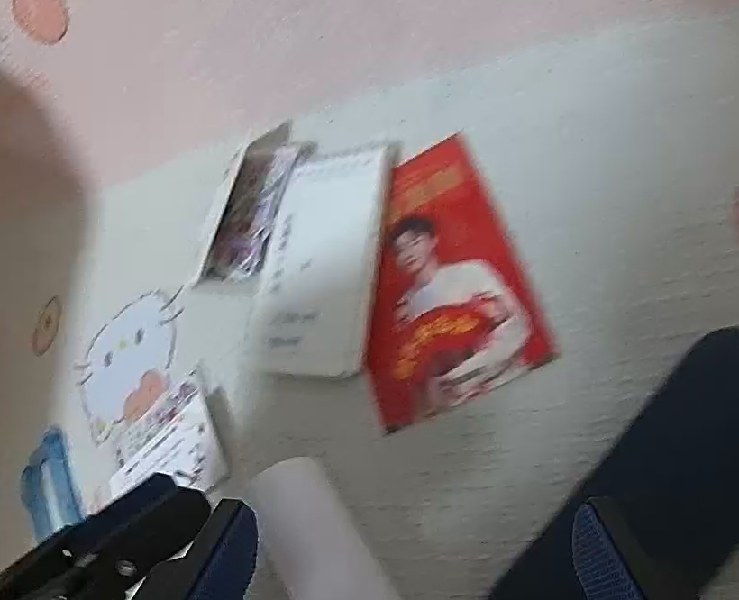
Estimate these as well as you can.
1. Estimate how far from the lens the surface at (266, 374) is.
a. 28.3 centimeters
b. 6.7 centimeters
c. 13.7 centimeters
a
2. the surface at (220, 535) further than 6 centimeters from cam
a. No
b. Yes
b
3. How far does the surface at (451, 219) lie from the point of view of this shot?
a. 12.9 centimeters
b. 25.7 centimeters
b
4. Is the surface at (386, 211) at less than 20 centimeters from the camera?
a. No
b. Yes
a
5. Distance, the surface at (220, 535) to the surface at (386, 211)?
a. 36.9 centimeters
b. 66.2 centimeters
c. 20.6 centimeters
c
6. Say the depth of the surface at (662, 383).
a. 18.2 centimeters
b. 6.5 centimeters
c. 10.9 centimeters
a
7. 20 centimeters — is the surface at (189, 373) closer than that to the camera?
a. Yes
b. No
b
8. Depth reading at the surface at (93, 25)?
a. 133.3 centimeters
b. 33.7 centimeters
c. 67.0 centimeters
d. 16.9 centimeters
b
